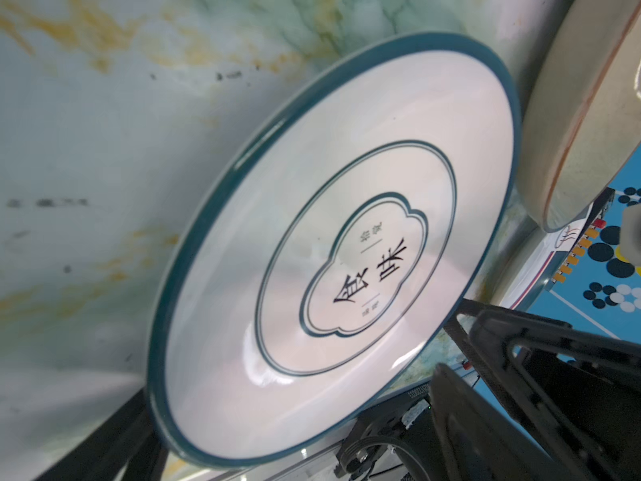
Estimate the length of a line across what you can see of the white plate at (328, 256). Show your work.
Physical size ≈ 15.9 cm
Edges: (173, 447), (490, 51)
Size in pixels = √((490 − 173)² + (447 − 51)²) = 507 px
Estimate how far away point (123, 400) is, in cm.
9.1
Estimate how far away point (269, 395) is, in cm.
12.0
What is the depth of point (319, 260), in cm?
10.7
